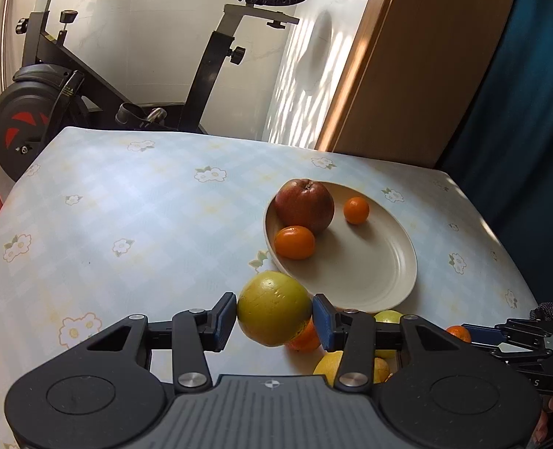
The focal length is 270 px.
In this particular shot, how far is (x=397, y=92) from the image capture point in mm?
460

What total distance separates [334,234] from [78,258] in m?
0.299

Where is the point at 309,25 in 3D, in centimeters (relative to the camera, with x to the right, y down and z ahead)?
(9.9, -59.2, 65.1)

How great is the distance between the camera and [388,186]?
471 millimetres

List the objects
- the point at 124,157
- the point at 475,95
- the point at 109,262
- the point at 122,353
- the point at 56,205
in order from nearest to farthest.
the point at 122,353, the point at 109,262, the point at 56,205, the point at 124,157, the point at 475,95

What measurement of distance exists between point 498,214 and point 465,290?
14.23 inches

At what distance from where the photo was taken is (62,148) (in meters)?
0.343

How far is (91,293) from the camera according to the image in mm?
211

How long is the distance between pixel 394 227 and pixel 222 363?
0.910ft

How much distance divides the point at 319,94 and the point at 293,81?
22.7 cm

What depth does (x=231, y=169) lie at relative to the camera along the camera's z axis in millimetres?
391

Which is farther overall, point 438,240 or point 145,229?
point 438,240

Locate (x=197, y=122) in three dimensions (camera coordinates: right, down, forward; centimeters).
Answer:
(-23.7, -30.9, 76.4)

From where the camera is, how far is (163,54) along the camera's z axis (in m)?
0.798

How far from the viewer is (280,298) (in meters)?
0.138

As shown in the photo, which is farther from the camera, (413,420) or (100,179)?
(100,179)

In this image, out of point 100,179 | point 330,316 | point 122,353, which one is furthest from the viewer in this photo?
point 100,179

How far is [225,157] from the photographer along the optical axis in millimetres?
410

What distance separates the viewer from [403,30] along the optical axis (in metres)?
0.359

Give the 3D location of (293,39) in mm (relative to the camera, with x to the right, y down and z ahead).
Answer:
(61, -633, 781)

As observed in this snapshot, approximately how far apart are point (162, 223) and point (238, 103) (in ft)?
2.898

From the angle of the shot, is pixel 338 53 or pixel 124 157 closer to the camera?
pixel 124 157

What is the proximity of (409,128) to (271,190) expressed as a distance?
1.226 feet
